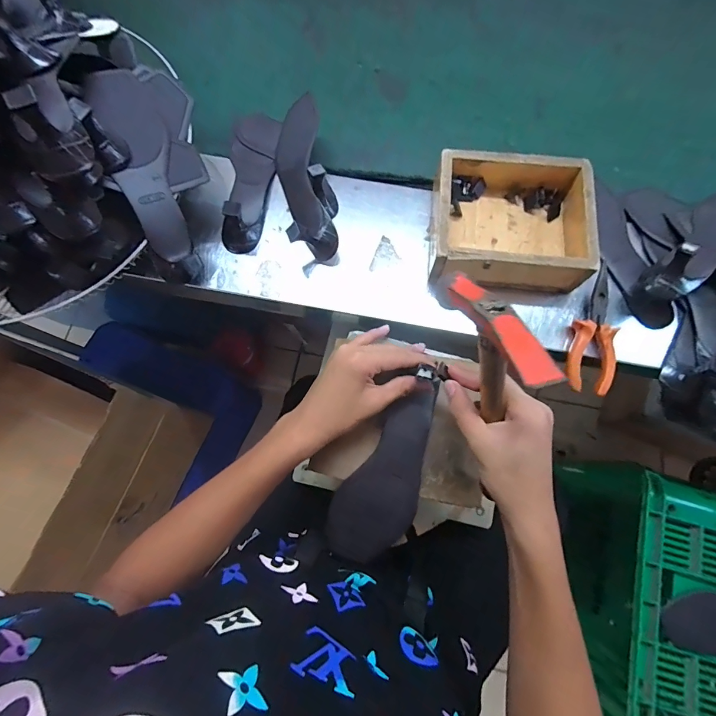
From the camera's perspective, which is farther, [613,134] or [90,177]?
[613,134]

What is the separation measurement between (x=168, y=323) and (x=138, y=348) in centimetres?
11.0

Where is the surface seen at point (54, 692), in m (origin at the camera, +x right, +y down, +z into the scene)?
(-0.153, 0.168, 0.194)

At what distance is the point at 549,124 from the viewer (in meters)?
0.575

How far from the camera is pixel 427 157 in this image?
571 mm

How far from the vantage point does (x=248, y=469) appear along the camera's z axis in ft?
1.176

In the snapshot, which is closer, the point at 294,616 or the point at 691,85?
the point at 294,616

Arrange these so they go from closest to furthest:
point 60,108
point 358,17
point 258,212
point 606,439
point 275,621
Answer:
point 275,621, point 60,108, point 258,212, point 358,17, point 606,439

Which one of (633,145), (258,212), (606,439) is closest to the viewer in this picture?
(258,212)

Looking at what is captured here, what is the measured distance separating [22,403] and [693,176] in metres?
1.144

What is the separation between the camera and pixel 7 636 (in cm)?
21.7

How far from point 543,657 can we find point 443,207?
17.21 inches

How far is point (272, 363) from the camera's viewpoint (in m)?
1.249

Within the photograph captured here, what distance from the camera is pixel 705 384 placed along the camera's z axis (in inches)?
16.98

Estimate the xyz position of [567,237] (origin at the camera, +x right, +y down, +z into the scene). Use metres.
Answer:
(0.262, -0.151, 0.481)

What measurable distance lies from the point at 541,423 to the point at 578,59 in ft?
2.077

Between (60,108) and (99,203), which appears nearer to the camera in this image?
(60,108)

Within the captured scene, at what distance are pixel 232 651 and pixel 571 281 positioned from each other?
47.5 centimetres

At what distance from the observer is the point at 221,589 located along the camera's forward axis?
299 mm

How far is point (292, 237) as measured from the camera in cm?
44.6

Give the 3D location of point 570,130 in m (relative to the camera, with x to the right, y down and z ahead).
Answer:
(0.315, -0.337, 0.570)

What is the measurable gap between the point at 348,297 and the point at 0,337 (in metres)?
0.603

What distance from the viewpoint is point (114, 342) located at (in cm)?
107.3
